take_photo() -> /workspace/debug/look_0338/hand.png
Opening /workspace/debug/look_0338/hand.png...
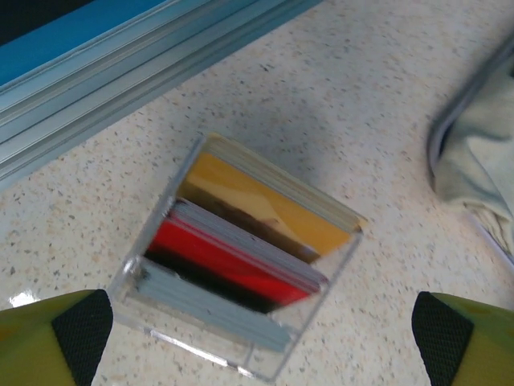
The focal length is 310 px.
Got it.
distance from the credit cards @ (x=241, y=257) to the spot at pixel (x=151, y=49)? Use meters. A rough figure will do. 0.15
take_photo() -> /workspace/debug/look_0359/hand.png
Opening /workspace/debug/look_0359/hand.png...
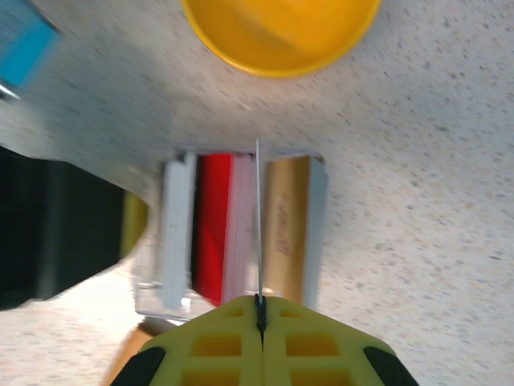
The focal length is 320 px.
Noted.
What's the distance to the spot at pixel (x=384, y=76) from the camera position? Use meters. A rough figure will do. 0.22
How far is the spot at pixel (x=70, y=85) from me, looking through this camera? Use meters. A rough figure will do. 0.23
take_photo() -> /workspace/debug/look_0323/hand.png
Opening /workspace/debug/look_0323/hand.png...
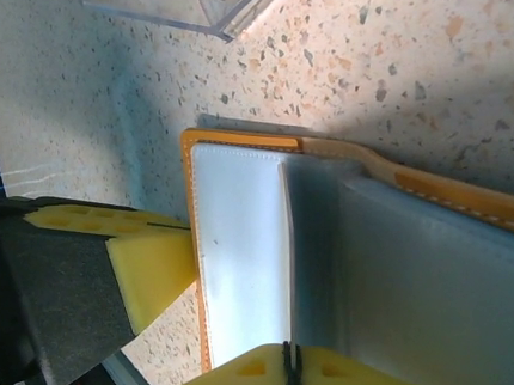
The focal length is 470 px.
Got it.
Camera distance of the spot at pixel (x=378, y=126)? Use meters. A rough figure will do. 0.10
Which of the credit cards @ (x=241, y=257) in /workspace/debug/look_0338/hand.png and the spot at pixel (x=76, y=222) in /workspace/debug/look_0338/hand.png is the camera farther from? spot at pixel (x=76, y=222) in /workspace/debug/look_0338/hand.png
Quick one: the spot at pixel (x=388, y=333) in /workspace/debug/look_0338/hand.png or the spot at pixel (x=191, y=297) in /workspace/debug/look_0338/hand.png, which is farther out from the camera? spot at pixel (x=388, y=333) in /workspace/debug/look_0338/hand.png
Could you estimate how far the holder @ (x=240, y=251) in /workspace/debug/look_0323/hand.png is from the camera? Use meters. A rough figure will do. 0.15
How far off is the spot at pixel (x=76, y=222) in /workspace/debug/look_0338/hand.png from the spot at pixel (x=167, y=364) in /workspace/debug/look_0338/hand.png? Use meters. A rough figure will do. 0.11
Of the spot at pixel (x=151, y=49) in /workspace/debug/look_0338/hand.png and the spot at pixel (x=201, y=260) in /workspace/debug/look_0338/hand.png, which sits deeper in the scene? spot at pixel (x=151, y=49) in /workspace/debug/look_0338/hand.png
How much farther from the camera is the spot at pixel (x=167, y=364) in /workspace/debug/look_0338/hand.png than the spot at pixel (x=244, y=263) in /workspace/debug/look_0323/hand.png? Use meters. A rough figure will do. 0.06
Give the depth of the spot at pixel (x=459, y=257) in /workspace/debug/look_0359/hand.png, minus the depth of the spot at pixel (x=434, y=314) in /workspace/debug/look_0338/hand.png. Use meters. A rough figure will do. 0.15
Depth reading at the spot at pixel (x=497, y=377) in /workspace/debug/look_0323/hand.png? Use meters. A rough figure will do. 0.08
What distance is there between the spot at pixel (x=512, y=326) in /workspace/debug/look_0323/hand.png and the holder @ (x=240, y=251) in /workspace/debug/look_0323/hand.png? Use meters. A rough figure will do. 0.09
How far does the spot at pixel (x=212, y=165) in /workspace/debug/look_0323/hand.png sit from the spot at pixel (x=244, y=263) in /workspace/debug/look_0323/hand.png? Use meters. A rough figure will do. 0.03
